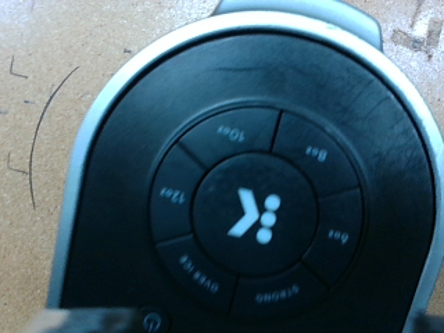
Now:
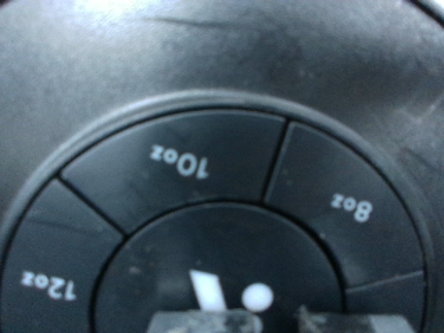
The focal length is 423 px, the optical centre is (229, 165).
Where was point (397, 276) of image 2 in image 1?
[345, 190]
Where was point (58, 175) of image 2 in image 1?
[177, 142]
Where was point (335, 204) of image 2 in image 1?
[307, 152]
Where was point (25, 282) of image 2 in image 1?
[161, 194]
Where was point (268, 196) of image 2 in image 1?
[274, 148]
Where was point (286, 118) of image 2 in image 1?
[280, 110]
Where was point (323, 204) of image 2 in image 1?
[302, 152]
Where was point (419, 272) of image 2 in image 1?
[357, 188]
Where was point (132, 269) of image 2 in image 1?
[210, 188]
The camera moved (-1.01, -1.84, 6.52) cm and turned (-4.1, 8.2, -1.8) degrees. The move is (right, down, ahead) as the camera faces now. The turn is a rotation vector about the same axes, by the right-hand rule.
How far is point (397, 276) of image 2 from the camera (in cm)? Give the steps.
Same point in image 1: (345, 190)
Lens distortion: small
Without the rotation = (345, 190) rotated by (4.1, -8.2, 1.8) degrees = (281, 162)
Parallax in x = 281 − 397 = -116 px
Pixels from centre = 281 − 229 = 52 px
Depth = (focal length × move right − pixels from centre × move ahead) ÷ parallax = (423 × (-1.01) − 52 × 6.52) ÷ (-116) = (-427.23 − 339.04) ÷ (-116) = -766.27 ÷ (-116) = 6.6 cm
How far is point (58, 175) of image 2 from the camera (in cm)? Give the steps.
Same point in image 1: (177, 142)
Lens distortion: small
Without the rotation = (177, 142) rotated by (4.1, -8.2, 1.8) degrees = (115, 108)
Parallax in y = 108 − 175 = -67 px
Pixels from centre = 108 − 165 = -57 px
Depth = (focal length × move down − pixels from centre × move ahead) ÷ parallax = (423 × (-1.84) − (-57) × 6.52) ÷ (-67) = (-778.32 − (-371.64)) ÷ (-67) = -406.68 ÷ (-67) = 6.1 cm
